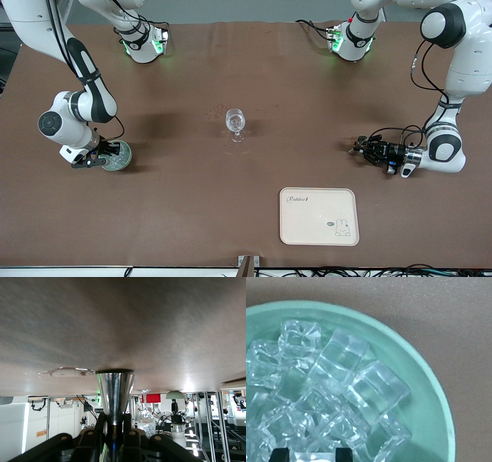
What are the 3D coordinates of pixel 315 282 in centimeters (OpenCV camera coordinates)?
(-2.9, -4.7, 17.9)

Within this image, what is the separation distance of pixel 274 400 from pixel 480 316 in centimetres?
12.0

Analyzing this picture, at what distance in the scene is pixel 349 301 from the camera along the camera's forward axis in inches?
7.22

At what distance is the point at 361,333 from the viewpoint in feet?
0.50

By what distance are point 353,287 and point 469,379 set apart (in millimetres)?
84

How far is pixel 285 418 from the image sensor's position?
0.553 ft

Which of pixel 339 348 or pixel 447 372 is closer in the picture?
pixel 339 348

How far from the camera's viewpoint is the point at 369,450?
17.5cm

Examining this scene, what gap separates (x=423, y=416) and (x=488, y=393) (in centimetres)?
6.0

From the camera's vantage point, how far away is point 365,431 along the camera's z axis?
17.3cm

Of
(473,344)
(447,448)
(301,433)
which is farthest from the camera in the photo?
(473,344)

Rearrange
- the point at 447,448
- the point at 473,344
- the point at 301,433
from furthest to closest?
the point at 473,344
the point at 301,433
the point at 447,448

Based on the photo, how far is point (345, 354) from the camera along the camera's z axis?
0.16 meters

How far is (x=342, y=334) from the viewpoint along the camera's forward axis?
0.515 ft

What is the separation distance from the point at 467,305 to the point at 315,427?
0.344 ft

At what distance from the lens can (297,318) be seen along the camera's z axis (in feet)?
0.50

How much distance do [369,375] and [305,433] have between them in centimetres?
4.4

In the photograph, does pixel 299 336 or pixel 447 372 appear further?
pixel 447 372

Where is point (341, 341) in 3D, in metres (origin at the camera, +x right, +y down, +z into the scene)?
(-0.013, -0.013, 0.158)

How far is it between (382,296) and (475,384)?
72mm

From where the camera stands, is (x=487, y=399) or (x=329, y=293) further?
(x=487, y=399)

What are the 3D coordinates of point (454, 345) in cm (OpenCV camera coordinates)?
(4.7, -1.4, 19.4)

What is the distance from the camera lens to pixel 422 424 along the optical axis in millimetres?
164
